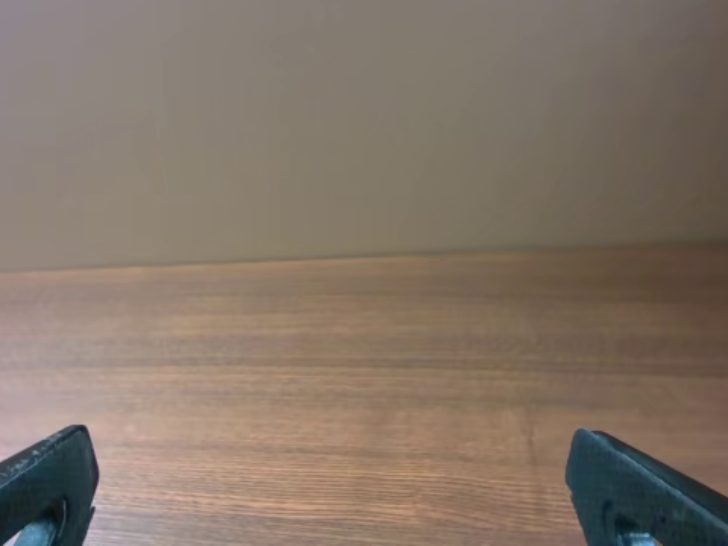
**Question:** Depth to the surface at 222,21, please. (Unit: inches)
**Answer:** 20.1

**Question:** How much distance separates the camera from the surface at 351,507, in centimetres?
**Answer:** 30.1

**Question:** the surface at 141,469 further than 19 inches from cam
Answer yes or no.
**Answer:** No

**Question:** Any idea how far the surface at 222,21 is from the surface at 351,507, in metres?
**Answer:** 0.480

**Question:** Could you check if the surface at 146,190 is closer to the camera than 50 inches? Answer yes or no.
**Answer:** Yes

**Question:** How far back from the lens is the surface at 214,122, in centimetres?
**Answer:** 56.3

